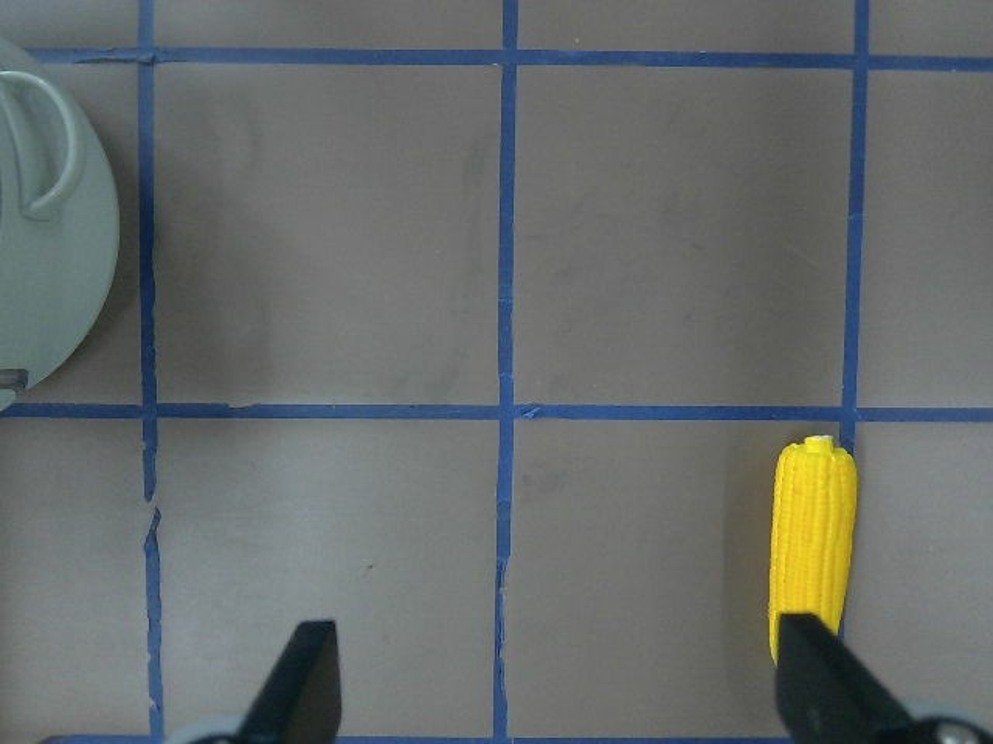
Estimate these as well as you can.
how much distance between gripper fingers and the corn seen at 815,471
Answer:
The fingertips are 13.9 in from the corn seen at 815,471.
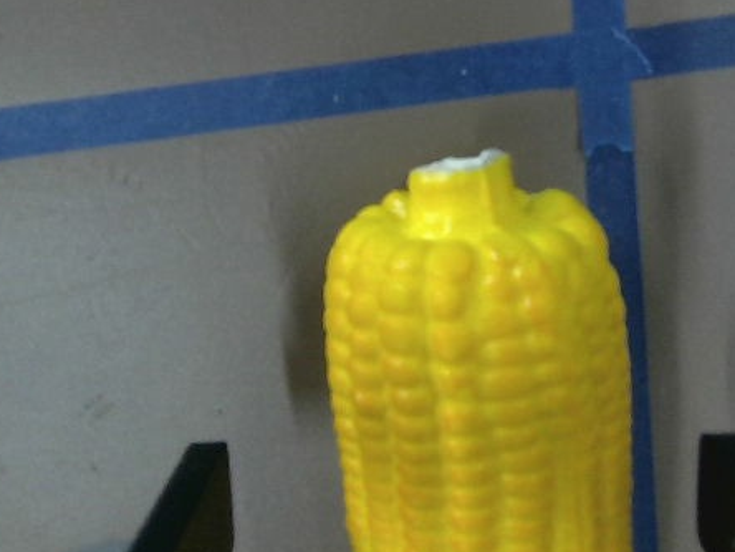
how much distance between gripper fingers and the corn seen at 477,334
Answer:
The fingertips are 2.4 in from the corn seen at 477,334.
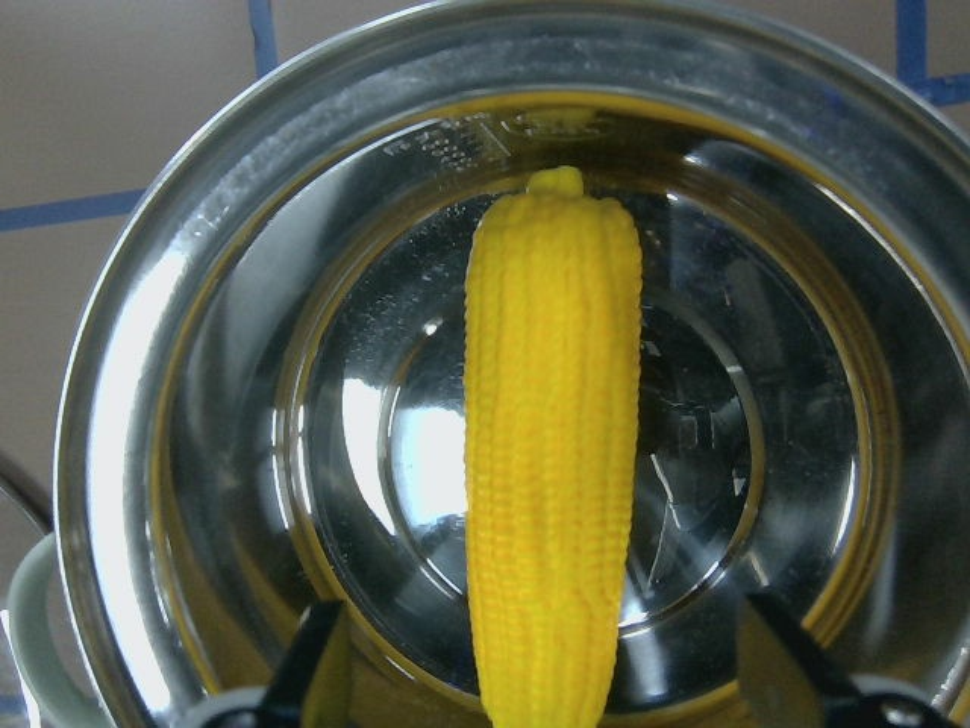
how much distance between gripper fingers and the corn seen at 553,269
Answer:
The fingertips are 3.4 in from the corn seen at 553,269.
